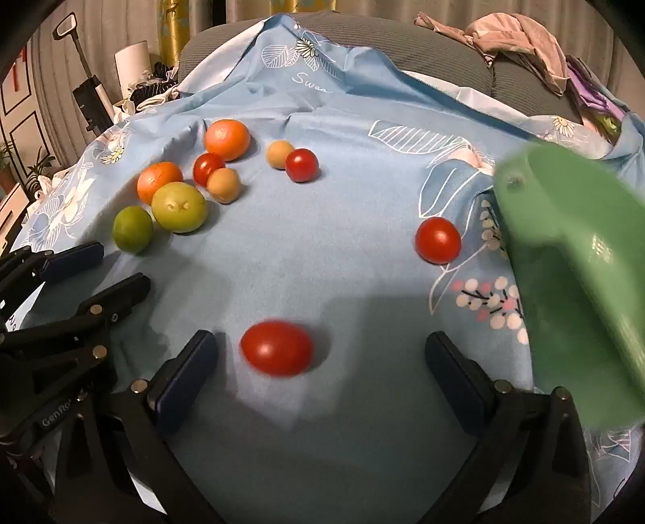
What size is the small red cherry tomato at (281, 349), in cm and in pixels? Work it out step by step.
Physical size: about 3.1 cm
Opposite edges: (241, 337), (313, 359)
Size in pixels = sqrt((313 - 241)^2 + (359 - 337)^2) = 75 px
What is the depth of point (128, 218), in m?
0.123
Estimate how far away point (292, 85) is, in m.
0.391
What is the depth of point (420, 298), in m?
0.130
